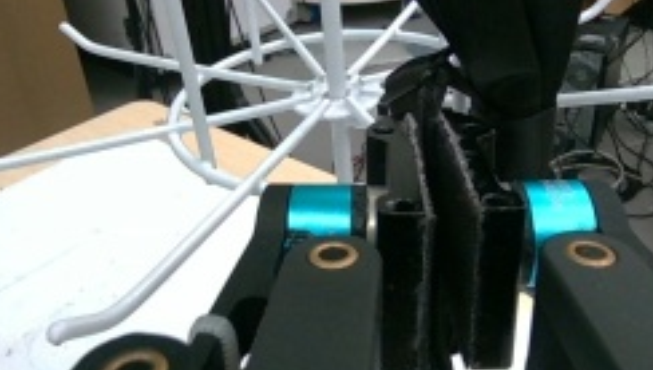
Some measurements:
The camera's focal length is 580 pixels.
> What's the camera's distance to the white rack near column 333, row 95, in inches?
6.7
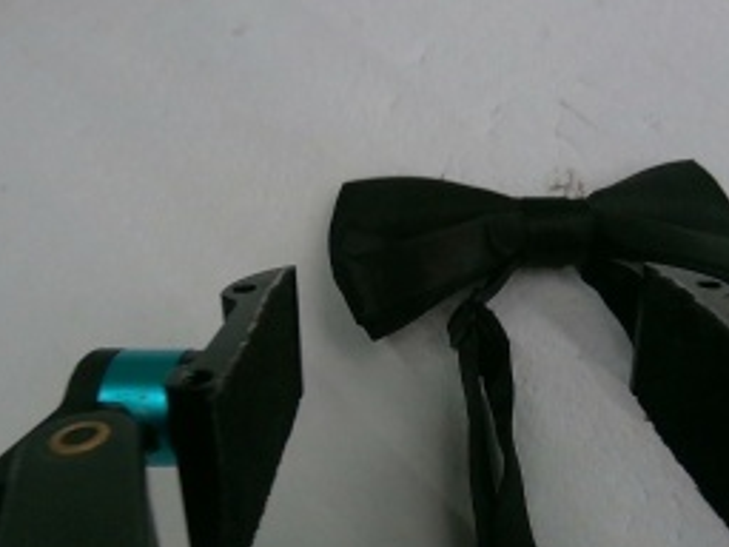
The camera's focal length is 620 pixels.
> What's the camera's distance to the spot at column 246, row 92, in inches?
7.2
